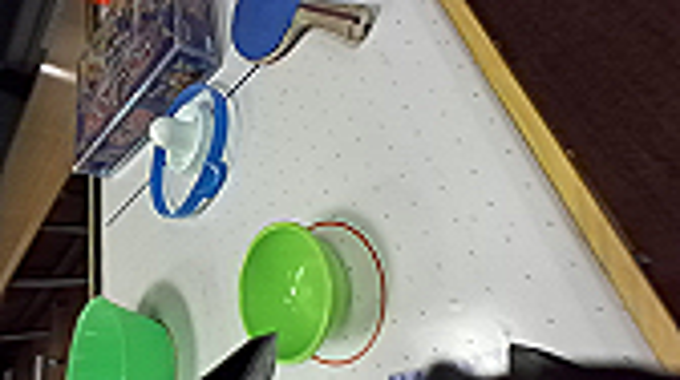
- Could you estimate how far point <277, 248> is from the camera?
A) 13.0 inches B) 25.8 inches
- A) 13.0 inches
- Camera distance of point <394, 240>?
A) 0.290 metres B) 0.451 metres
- A) 0.290 metres
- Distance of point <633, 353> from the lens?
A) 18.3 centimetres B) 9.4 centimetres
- A) 18.3 centimetres
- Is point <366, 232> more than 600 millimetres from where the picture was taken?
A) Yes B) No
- B) No
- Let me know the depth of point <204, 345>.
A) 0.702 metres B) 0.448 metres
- B) 0.448 metres
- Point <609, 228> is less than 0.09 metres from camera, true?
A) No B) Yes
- A) No
